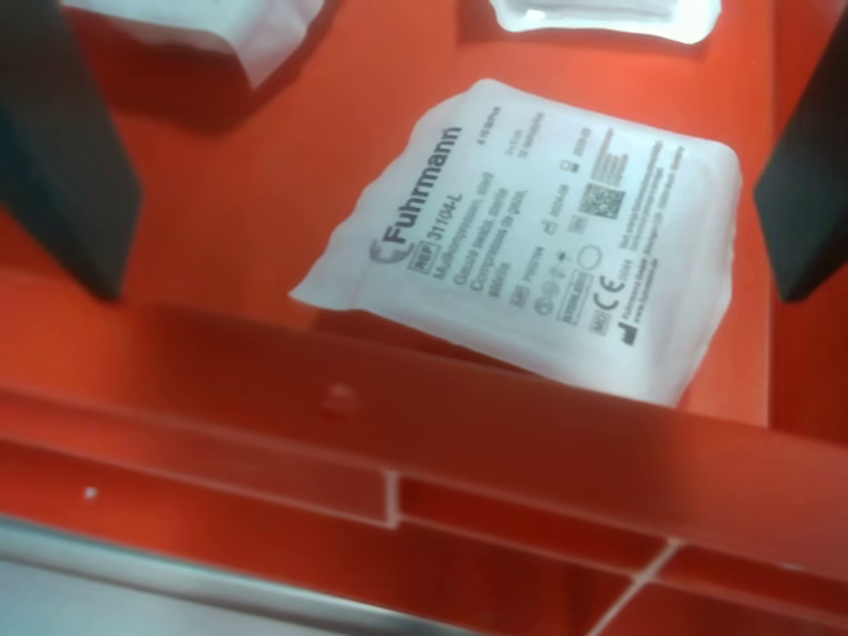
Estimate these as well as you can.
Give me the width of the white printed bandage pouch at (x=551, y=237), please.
around 82 mm
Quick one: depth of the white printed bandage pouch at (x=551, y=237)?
around 170 mm
